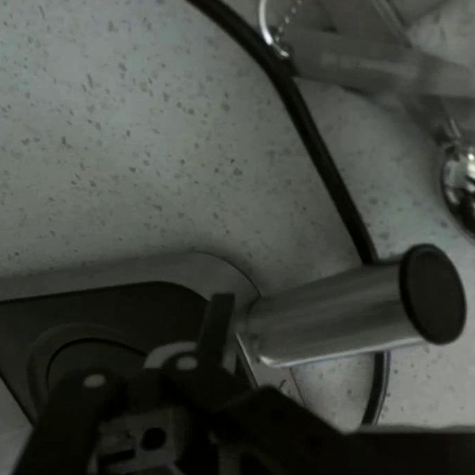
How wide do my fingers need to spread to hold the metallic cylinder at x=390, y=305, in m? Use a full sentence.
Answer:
To fit around the metallic cylinder at x=390, y=305, the fingers should spread 0.03m.
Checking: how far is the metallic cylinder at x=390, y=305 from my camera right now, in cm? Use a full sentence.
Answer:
Measured from the camera, the metallic cylinder at x=390, y=305 is 16cm away.
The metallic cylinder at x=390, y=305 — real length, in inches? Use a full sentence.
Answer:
Taking its longest dimension, the metallic cylinder at x=390, y=305 measures about 3in.
